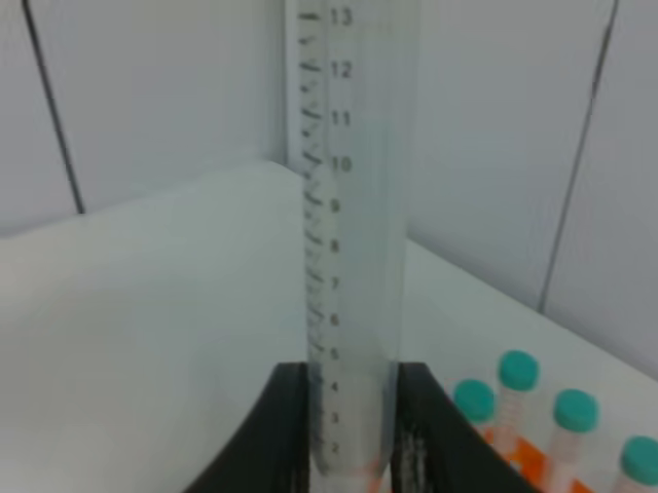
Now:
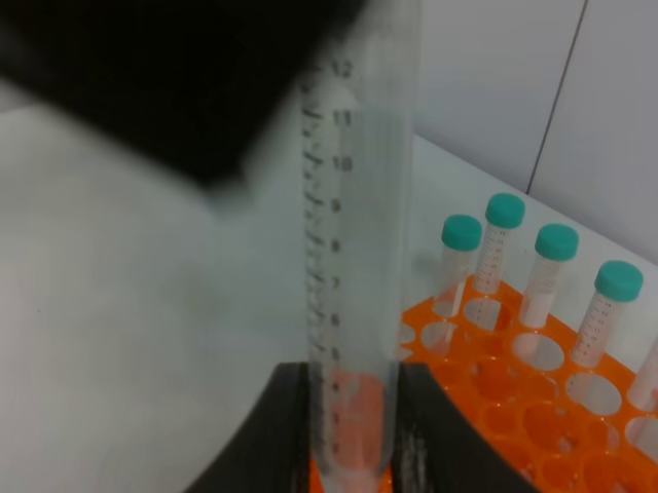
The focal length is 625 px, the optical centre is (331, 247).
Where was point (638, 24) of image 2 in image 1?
[645, 153]
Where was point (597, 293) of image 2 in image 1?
[624, 474]
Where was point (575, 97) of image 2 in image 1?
[584, 220]
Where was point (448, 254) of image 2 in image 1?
hidden
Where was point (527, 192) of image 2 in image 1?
[540, 310]
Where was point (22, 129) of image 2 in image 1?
[25, 259]
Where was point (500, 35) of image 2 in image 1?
[503, 157]
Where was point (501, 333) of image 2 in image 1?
out of view
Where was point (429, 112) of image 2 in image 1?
[435, 225]
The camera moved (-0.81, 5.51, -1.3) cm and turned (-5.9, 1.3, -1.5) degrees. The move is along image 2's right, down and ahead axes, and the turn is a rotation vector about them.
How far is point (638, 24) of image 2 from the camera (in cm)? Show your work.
Same point in image 1: (645, 153)
Lens distortion: small
Corrected for the turn = (645, 153) rotated by (5.9, -1.3, 1.5) degrees = (637, 96)
Parallax in y = 96 − 24 = 72 px
Pixels from centre = 96 − 247 = -151 px
Depth = (focal length × move down − pixels from centre × move ahead) / parallax = (625 × 5.51 − (-151) × (-1.3)) / 72 = (3443.75 − 196.3) / 72 = 3247.45 / 72 = 45.1 cm
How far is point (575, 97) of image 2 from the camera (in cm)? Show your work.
Same point in image 1: (584, 220)
Lens distortion: small
Corrected for the turn = (584, 220) rotated by (5.9, -1.3, 1.5) degrees = (571, 162)
Parallax in y = 162 − 97 = 65 px
Pixels from centre = 162 − 247 = -85 px
Depth = (focal length × move down − pixels from centre × move ahead) / parallax = (625 × 5.51 − (-85) × (-1.3)) / 65 = (3443.75 − 110.5) / 65 = 3333.25 / 65 = 51.3 cm
